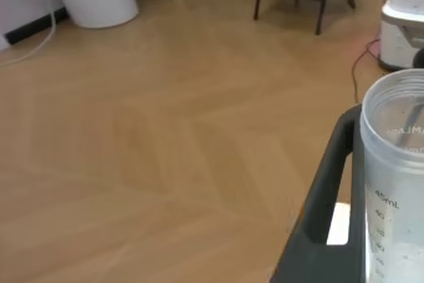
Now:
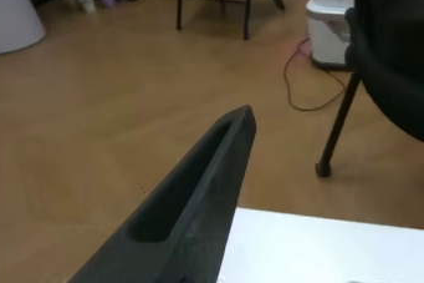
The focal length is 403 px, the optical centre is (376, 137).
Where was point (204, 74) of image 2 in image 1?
[277, 64]
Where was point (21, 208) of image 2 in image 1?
[115, 172]
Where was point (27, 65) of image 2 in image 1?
[122, 41]
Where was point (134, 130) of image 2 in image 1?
[213, 111]
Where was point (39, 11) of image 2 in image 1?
out of view
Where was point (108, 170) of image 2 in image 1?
[189, 146]
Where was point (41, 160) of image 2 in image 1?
[132, 130]
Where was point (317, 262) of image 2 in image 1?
out of view
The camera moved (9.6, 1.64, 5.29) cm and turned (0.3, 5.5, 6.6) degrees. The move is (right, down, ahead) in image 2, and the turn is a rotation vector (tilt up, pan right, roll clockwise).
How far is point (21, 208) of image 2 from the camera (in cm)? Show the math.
Same point in image 1: (115, 172)
Lens distortion: too large to triangulate
Depth by eye ≈ 127.6 cm
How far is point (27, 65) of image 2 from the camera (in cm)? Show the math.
Same point in image 1: (122, 41)
Lens distortion: too large to triangulate
Depth by eye ≈ 195.1 cm
